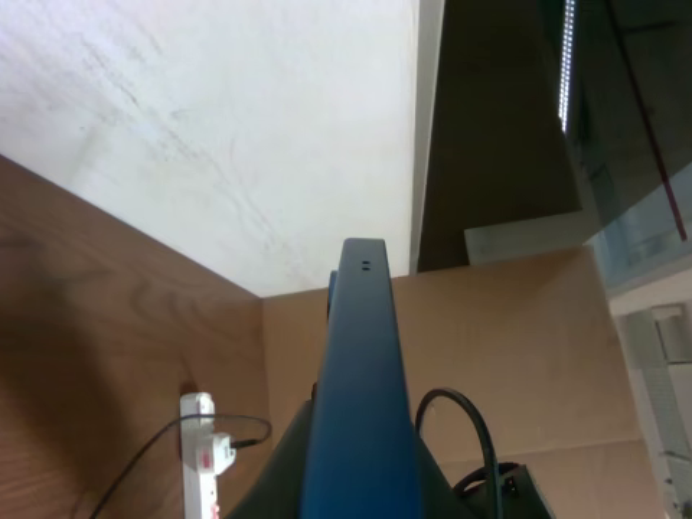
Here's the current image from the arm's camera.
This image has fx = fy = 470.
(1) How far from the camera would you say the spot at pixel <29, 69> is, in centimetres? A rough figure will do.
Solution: It's 31 centimetres away.
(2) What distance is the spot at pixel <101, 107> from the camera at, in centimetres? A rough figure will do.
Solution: The spot at pixel <101, 107> sits about 36 centimetres away.
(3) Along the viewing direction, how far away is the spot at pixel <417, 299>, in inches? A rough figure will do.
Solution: Depth: 41 inches.
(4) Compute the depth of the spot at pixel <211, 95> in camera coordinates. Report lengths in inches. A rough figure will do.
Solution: I'd say 14 inches.
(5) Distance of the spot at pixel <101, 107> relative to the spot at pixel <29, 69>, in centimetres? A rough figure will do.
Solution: Roughly 5 centimetres in a straight line.
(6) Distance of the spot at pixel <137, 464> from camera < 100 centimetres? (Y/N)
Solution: Y.
